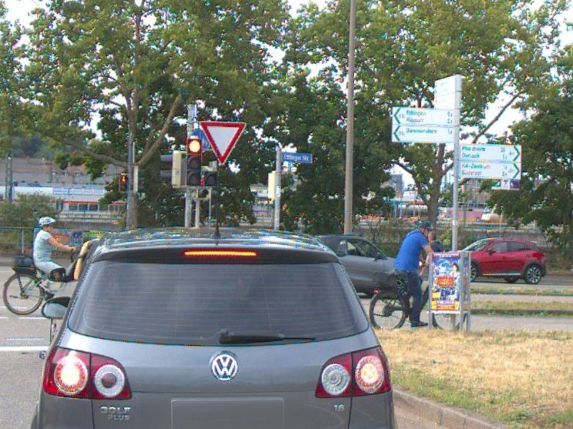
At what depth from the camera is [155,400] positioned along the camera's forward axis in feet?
17.4

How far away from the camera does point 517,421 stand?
9.56 meters

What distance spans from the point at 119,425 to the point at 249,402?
22.8 inches

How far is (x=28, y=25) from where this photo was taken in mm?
42300

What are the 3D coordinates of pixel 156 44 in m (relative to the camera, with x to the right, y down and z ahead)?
(-4.42, -5.55, 42.85)

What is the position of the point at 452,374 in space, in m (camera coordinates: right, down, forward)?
(1.69, 1.56, 12.62)

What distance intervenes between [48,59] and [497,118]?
17.2m

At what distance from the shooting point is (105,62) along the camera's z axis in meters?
46.8

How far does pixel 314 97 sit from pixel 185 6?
6.76 meters

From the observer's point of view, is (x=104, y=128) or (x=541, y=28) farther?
(x=541, y=28)

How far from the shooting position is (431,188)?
4908 centimetres

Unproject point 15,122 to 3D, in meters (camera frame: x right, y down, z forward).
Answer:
(-9.29, -3.02, 43.06)

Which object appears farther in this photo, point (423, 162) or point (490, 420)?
point (423, 162)

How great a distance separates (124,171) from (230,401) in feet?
145

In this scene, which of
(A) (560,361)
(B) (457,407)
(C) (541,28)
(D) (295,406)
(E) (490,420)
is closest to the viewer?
(D) (295,406)

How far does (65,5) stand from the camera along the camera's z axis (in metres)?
42.4

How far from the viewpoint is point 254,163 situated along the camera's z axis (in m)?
47.3

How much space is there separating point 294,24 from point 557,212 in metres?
14.7

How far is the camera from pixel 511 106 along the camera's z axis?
177 feet

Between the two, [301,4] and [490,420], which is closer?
[490,420]

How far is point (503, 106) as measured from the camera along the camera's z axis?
158 ft

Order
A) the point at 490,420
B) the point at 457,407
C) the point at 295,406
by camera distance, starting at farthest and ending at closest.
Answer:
the point at 457,407 > the point at 490,420 > the point at 295,406

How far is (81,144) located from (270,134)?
7.91 metres
